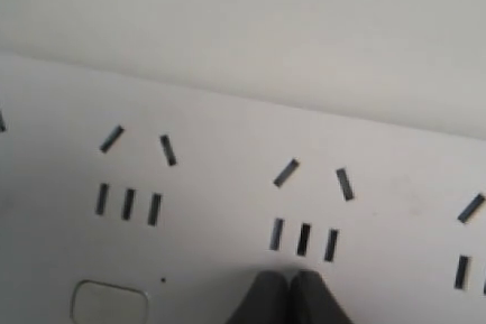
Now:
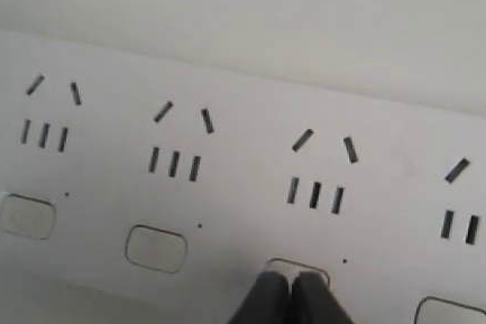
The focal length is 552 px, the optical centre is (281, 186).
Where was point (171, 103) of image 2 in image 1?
[121, 128]
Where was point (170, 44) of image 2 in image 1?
[116, 52]
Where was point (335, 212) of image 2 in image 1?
[328, 260]
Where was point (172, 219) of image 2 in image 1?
[128, 271]
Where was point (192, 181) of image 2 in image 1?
[151, 225]
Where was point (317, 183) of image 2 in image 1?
[305, 225]
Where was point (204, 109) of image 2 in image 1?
[164, 135]
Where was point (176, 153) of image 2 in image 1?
[130, 190]
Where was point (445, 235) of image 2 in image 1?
[458, 286]
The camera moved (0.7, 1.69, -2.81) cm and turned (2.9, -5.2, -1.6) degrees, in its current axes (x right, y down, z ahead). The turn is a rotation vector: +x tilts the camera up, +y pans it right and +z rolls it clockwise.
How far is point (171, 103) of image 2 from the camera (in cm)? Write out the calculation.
Same point in image 1: (121, 128)
Lens distortion: small
With the camera's turn undone = (121, 128) rotated by (-2.9, 5.2, 1.6) degrees = (176, 153)
Disparity in y = 153 - 103 = 50 px
Pixels from centre = 153 - 186 = -33 px
Depth = (focal length · move down - pixels from centre · move ahead) / disparity = (552 · 1.69 - (-33) · (-2.81)) / 50 = (932.88 - 92.73) / 50 = 840.15 / 50 = 16.8 cm
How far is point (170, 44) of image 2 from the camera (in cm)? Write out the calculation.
Same point in image 1: (116, 52)
Lens distortion: small
With the camera's turn undone = (116, 52) rotated by (-2.9, 5.2, 1.6) degrees = (174, 80)
Disparity in y = 80 - 44 = 36 px
Pixels from centre = 80 - 186 = -106 px
Depth = (focal length · move down - pixels from centre · move ahead) / disparity = (552 · 1.69 - (-106) · (-2.81)) / 36 = (932.88 - 297.86) / 36 = 635.02 / 36 = 17.6 cm
